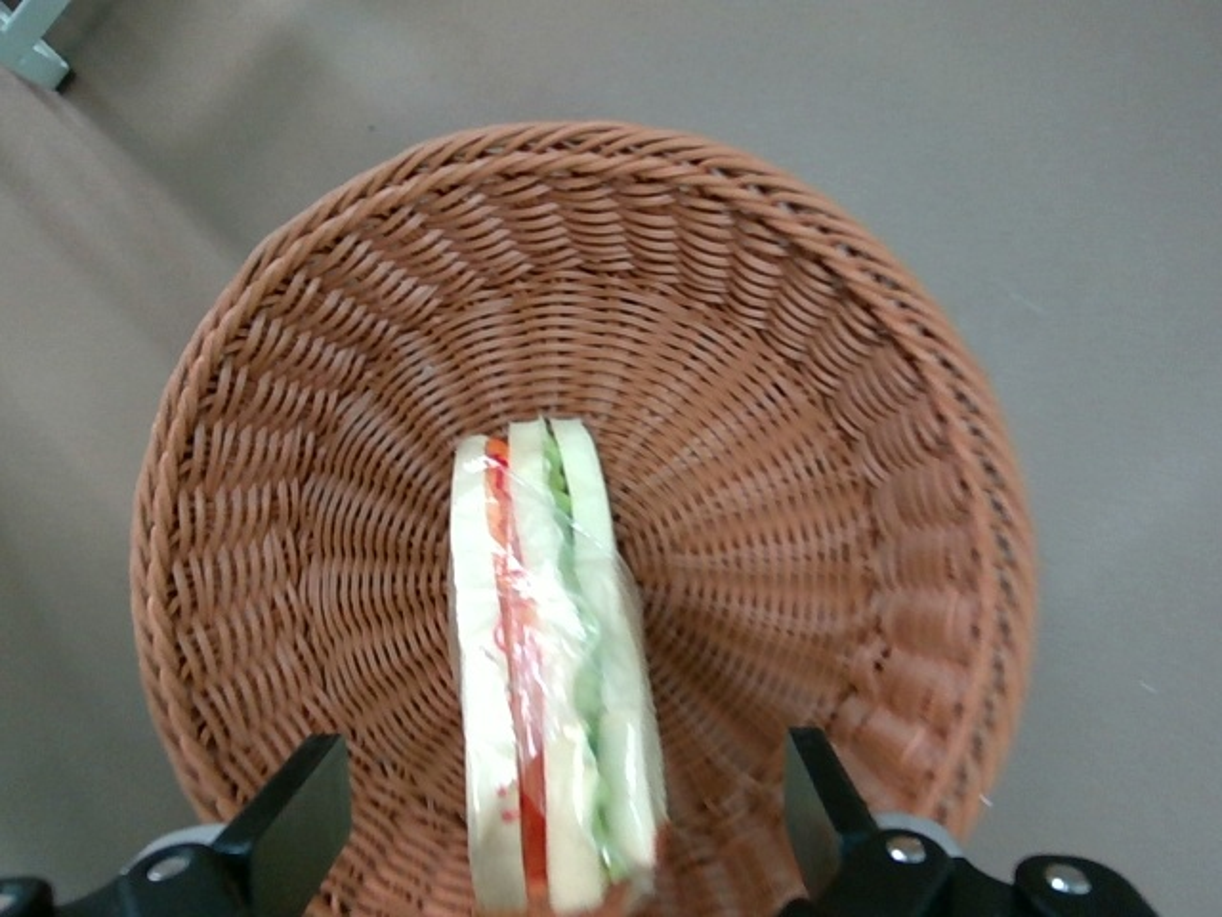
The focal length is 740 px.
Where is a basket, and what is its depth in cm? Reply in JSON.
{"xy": [802, 381], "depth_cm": 26.9}
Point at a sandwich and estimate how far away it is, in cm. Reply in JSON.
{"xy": [552, 669], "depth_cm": 19.4}
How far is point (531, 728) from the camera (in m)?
0.184
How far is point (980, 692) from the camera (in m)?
0.222
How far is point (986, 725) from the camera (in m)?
0.224
